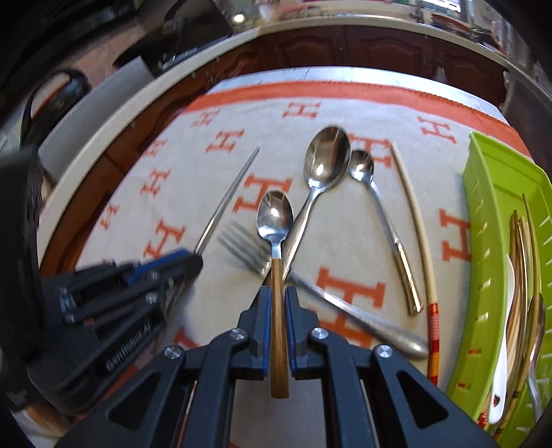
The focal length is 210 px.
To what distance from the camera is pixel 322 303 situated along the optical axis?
0.127 metres

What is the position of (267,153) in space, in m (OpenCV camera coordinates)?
(-0.010, -0.088, 0.209)

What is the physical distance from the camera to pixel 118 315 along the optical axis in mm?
73

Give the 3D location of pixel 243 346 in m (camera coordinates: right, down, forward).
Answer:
(-0.013, 0.042, 0.074)

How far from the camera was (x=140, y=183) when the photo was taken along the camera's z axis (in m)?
0.266

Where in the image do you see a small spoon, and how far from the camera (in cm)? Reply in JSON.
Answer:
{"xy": [274, 215], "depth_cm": 14.6}

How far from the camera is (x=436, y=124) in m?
0.173

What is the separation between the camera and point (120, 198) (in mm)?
270

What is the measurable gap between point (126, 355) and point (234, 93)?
43.3cm

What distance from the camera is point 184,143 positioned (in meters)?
0.282

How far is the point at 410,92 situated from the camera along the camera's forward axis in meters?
0.217

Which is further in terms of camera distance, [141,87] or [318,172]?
[141,87]

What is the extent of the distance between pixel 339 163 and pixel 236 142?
14.0 centimetres

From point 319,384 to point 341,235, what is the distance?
10.1 cm

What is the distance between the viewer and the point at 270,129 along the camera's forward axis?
23.2 centimetres

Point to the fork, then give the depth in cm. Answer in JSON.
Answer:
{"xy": [248, 252], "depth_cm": 15.8}

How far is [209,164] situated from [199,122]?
0.484ft

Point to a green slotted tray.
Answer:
[483,220]

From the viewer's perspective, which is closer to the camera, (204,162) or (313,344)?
(313,344)

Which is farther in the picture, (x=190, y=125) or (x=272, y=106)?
(x=190, y=125)
